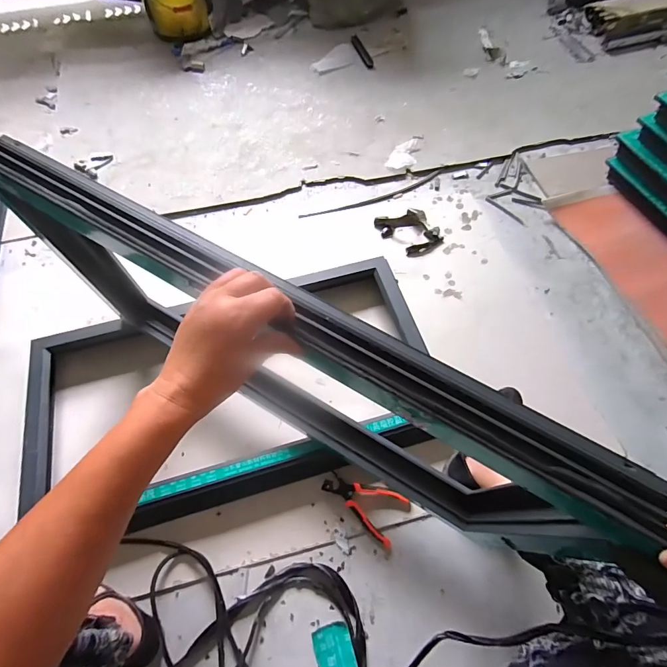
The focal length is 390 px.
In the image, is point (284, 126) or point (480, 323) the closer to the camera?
point (480, 323)

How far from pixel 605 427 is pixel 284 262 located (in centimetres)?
89.4

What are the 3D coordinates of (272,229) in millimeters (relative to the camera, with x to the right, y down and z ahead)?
(-183, -314, 1143)

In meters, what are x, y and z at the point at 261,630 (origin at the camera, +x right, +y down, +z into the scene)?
(-0.129, 0.530, 0.703)

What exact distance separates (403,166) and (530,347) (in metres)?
0.696

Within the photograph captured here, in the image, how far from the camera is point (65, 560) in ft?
0.792

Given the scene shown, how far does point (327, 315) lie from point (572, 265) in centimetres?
101.8

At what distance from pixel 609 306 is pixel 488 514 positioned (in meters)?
0.725

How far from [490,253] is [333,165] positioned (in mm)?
567

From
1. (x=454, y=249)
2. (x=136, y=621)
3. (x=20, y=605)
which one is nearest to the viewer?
(x=20, y=605)

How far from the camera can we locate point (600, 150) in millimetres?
1223

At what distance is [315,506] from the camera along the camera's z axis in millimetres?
786

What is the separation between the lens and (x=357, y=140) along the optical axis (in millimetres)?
1300

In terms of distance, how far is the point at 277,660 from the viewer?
68.6cm

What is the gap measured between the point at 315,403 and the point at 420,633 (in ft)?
1.457

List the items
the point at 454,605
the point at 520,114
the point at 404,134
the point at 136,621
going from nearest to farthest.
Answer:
the point at 136,621 → the point at 454,605 → the point at 404,134 → the point at 520,114

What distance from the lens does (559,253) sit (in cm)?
112.3

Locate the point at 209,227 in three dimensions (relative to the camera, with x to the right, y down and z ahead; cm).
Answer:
(-36.6, -31.5, 112.3)

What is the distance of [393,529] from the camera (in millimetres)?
773

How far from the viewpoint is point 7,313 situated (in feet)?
3.262

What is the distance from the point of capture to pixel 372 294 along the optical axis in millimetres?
1004

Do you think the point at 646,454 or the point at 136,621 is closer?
the point at 136,621

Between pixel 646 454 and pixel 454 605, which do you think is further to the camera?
pixel 646 454
